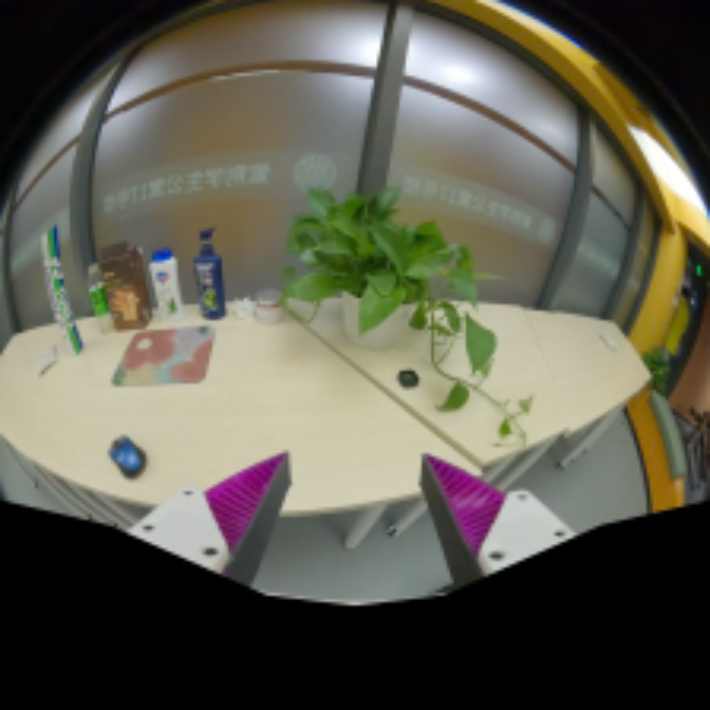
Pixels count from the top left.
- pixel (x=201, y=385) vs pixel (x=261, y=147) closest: Pixel (x=201, y=385).
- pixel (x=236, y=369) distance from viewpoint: 54.4 cm.
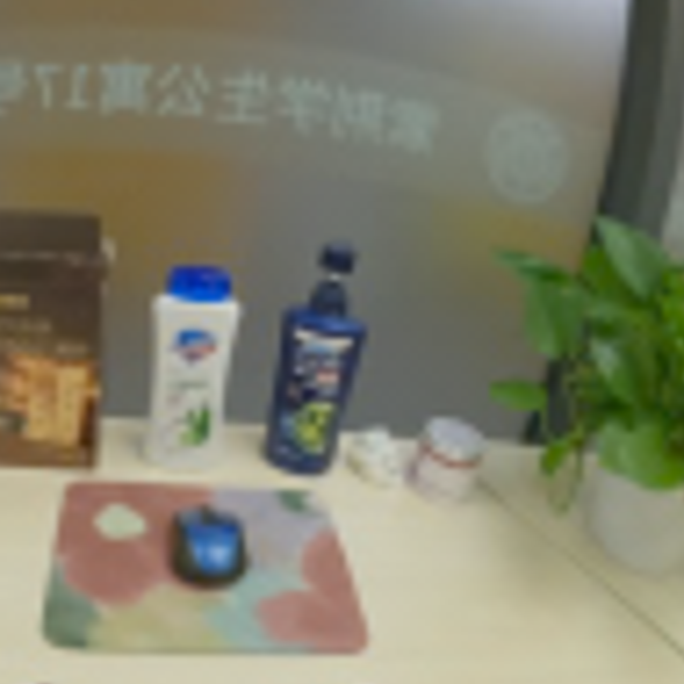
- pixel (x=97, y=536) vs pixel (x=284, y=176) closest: Pixel (x=97, y=536).
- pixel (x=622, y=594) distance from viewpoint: 59.3 cm.
